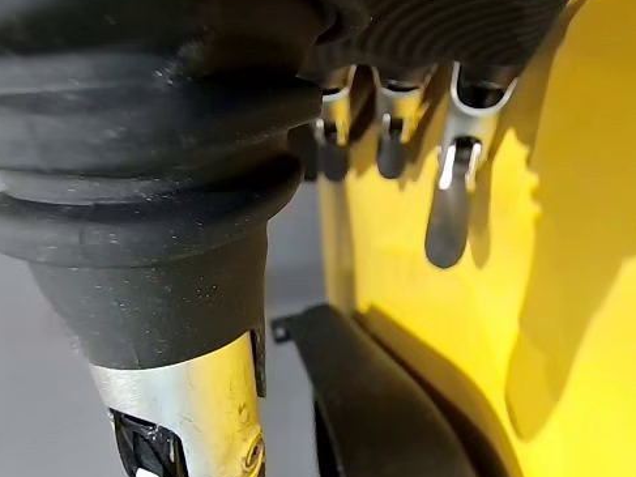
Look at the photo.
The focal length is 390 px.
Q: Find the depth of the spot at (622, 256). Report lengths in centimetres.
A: Somewhere near 11cm.
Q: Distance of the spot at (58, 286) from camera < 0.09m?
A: Yes.
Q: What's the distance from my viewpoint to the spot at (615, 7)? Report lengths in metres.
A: The spot at (615, 7) sits about 0.10m away.
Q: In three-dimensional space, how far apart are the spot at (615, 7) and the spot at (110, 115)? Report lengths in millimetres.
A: Approximately 126mm.
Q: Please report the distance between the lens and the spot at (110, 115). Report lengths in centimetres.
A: Roughly 5cm.
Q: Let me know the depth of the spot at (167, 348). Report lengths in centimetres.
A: The spot at (167, 348) sits about 8cm away.
